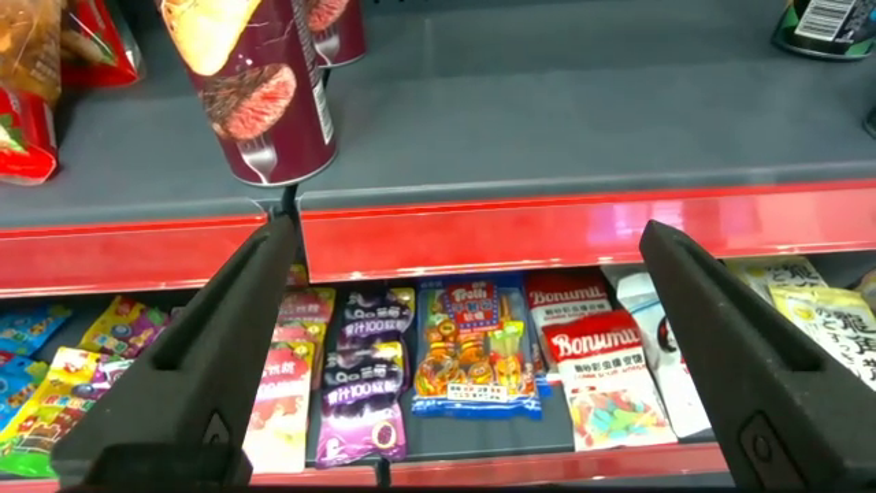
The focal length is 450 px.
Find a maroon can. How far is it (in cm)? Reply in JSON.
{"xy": [241, 39], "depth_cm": 20.7}
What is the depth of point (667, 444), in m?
0.556
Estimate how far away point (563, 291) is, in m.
0.689
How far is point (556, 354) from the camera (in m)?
0.599
